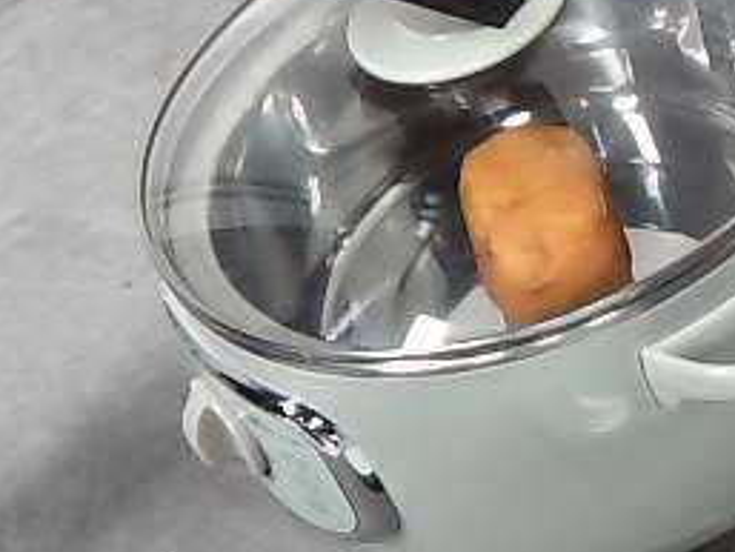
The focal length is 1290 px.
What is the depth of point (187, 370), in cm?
57.6
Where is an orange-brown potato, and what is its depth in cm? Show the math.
Pixel: (541, 218)
Opposite edges: (472, 242), (608, 197)
Size in pixels = √((608 - 472)² + (242 - 197)²) = 143 px
True size ≈ 4.9 cm
Depth = focal length · true size / size in pixels = 1290 · 4.9 / 143 = 44.2 cm
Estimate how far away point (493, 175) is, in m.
0.445
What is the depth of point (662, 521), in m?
0.403
